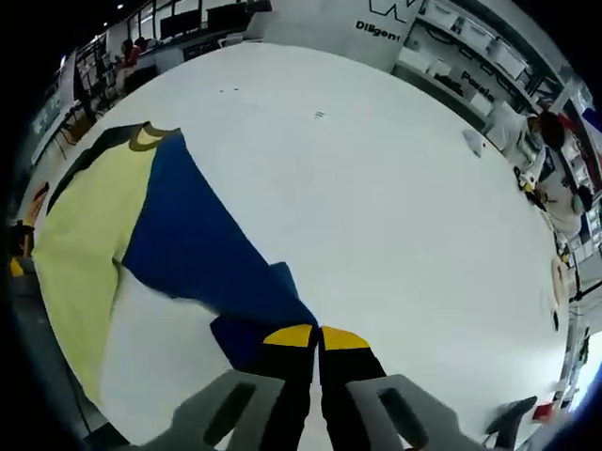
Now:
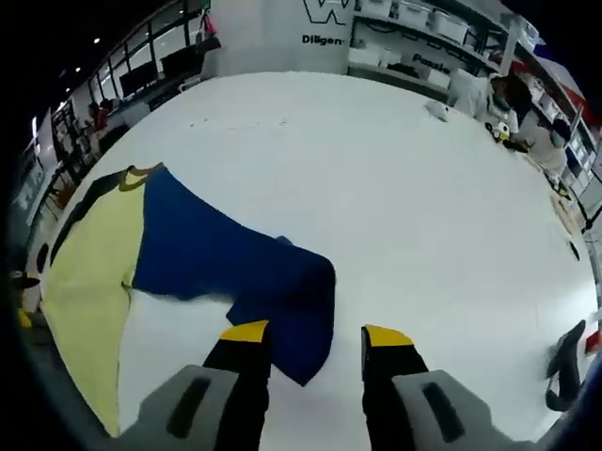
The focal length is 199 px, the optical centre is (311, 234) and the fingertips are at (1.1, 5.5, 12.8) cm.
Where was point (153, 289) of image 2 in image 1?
[142, 273]
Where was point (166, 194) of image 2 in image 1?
[175, 168]
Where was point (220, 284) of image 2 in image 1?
[206, 291]
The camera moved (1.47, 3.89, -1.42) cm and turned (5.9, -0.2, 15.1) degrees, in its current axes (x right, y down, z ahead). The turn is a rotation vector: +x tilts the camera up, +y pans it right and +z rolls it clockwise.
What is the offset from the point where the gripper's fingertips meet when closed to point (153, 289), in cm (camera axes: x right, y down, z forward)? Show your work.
Match in image 1: (142, 273)
Lens distortion: too large to triangulate
Estimated depth ≈ 14.8 cm
Right of the camera ≈ -15.9 cm
Down from the camera ≈ 5.6 cm
Offset = (right, down, depth) - fingertips = (-15.9, 5.6, 14.8) - (1.1, 5.5, 12.8) = (-17.0, 0.1, 2.0) cm
If I closed now, would that point be between the fingertips? no
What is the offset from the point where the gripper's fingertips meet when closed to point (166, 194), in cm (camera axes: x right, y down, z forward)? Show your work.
Match in image 1: (175, 168)
Lens distortion: too large to triangulate
Estimated depth ≈ 21.9 cm
Right of the camera ≈ -20.4 cm
Down from the camera ≈ -5.6 cm
Offset = (right, down, depth) - fingertips = (-20.4, -5.6, 21.9) - (1.1, 5.5, 12.8) = (-21.5, -11.1, 9.1) cm
If I closed now, would that point be between the fingertips? no
